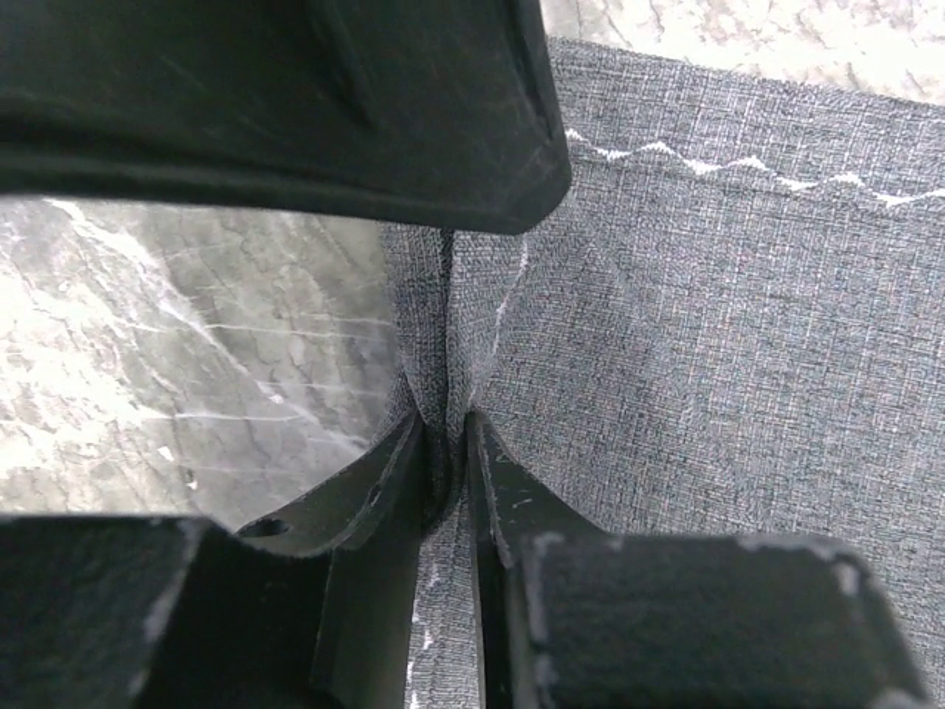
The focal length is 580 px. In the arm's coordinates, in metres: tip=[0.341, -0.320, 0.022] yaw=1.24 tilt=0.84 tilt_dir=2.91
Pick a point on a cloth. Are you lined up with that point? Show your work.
Cloth: pixel (706, 350)
Where the gripper would land if lowered straight down: (447, 426)
Gap right in the image ≈ 0.066 m
Gap up in the image ≈ 0.021 m
Image right, in the arm's axes = (cos(yaw), sin(yaw)) = (cos(1.24), sin(1.24)) = (0.325, 0.946)
Image up, in the arm's axes = (-sin(yaw), cos(yaw)) = (-0.946, 0.325)
Move = gap right × image right + gap up × image up = 0.066 × (0.325, 0.946) + 0.021 × (-0.946, 0.325) = (0.002, 0.069) m
New position = tip + move = (0.341, -0.320) + (0.002, 0.069) = (0.343, -0.251) m
Distance to move = √(0.002² + 0.069²) = 0.069 m
Lined up (within 0.02 m)? 0.069 ≥ 0.02, so no
